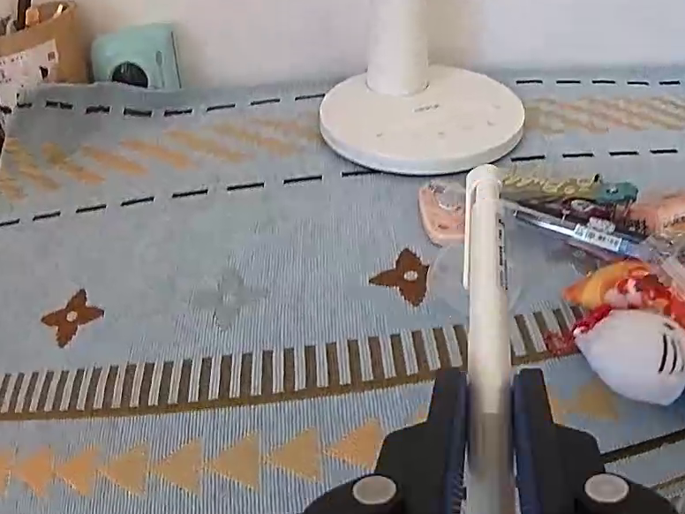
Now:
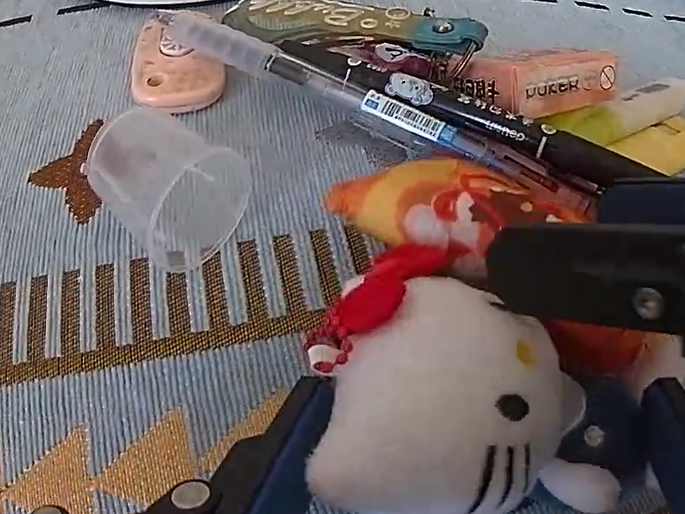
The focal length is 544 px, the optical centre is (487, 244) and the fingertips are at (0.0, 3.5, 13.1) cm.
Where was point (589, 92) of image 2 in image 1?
out of view
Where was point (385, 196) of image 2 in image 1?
[593, 289]
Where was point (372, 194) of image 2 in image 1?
[586, 289]
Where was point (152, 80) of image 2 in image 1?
[441, 225]
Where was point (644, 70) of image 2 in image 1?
out of view
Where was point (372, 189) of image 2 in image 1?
[586, 287]
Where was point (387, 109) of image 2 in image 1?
[588, 236]
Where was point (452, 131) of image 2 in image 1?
[626, 247]
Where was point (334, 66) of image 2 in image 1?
[554, 213]
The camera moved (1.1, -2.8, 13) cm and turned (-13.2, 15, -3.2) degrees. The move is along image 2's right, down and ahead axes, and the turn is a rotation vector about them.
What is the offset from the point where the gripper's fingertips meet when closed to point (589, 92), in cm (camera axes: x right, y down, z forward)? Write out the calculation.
In image 1: out of view, so can't triangulate
Depth by eye ≈ 19.4 cm
Right of the camera ≈ 3.8 cm
Down from the camera ≈ -5.7 cm
Offset = (right, down, depth) − fingertips = (3.8, -5.7, 19.4) − (0.0, 3.5, 13.1) = (3.8, -9.2, 6.3) cm
If I closed now, would that point be between the fingertips? no
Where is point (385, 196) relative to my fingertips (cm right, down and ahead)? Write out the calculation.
In image 1: (593, 289)
Lens distortion: too large to triangulate
Depth by eye ≈ 13.2 cm
Right of the camera = (x − centre x) × depth / focal length = (385 − 487) × 13.2 / 544 = -2.5 cm
Down from the camera = (y − centre y) × depth / focal length = (196 − 244) × 13.2 / 544 = -1.2 cm
Offset = (right, down, depth) − fingertips = (-2.5, -1.2, 13.2) − (0.0, 3.5, 13.1) = (-2.5, -4.7, 0.1) cm
If I closed now, would that point be between the fingertips? no
